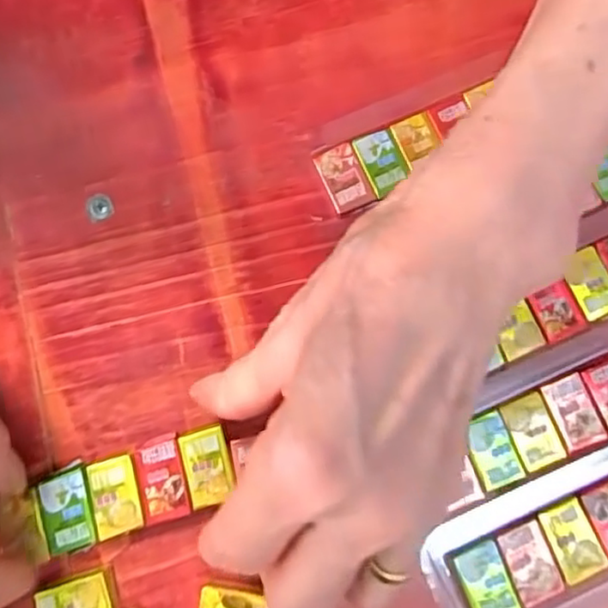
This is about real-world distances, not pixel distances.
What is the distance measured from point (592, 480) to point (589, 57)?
0.504 feet

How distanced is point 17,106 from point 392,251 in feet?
0.577

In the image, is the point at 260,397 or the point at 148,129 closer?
the point at 260,397

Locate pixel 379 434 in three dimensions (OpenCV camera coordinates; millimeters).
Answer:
(19, 30, 162)

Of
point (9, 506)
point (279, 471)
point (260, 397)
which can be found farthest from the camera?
point (9, 506)

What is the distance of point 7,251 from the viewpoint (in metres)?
0.247

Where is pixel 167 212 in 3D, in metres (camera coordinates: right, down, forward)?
(-0.055, -0.038, 0.247)

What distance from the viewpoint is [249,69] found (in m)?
0.248

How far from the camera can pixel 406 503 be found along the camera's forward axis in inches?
6.55

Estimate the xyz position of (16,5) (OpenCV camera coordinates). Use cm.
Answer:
(-12.3, -12.7, 24.6)

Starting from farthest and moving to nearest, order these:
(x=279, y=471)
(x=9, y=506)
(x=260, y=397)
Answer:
(x=9, y=506)
(x=260, y=397)
(x=279, y=471)

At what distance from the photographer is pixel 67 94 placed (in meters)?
0.246

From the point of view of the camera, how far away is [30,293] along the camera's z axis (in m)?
0.246

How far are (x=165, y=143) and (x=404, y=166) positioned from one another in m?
0.098

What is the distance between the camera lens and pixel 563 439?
0.242 meters

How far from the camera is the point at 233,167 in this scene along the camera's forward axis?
247 mm

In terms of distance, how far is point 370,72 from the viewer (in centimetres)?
24.6

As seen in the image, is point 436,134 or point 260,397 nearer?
point 260,397

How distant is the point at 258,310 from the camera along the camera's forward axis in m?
0.248

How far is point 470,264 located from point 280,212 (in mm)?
99

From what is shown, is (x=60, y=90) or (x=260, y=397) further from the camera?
(x=60, y=90)

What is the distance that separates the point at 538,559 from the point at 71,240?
0.208 metres

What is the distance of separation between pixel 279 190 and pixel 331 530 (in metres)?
0.128
